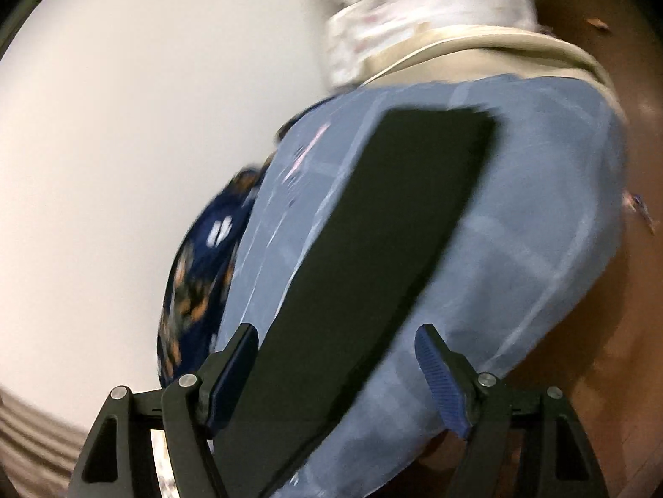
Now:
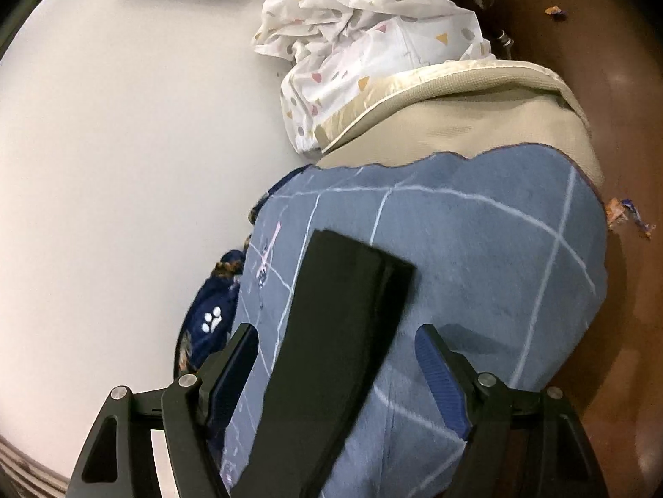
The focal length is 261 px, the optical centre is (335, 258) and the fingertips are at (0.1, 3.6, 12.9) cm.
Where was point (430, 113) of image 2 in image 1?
[486, 57]
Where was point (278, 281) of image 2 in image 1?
[317, 174]
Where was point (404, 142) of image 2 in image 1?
[461, 71]
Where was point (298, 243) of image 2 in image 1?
[351, 135]
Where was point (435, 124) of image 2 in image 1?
[490, 65]
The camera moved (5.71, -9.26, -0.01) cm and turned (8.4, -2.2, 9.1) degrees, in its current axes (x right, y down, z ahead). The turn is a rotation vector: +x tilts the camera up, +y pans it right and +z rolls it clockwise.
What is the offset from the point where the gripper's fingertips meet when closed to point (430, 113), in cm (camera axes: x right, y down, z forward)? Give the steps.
Match in image 1: (486, 57)
Lens distortion: too large to triangulate
Depth by eye ≈ 25.8 cm
Right of the camera ≈ 11.2 cm
Down from the camera ≈ -17.0 cm
Offset = (right, down, depth) − fingertips = (11.2, -17.0, 25.8) − (0.1, 3.6, 12.9) = (11.1, -20.6, 12.9) cm
Between the fingers? no
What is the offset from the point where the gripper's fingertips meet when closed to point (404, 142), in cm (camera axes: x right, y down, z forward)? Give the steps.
Match in image 1: (461, 71)
Lens distortion: too large to triangulate
Depth by eye ≈ 27.5 cm
Right of the camera ≈ 8.0 cm
Down from the camera ≈ -13.5 cm
Offset = (right, down, depth) − fingertips = (8.0, -13.5, 27.5) − (0.1, 3.6, 12.9) = (7.9, -17.1, 14.6) cm
Between the fingers? no
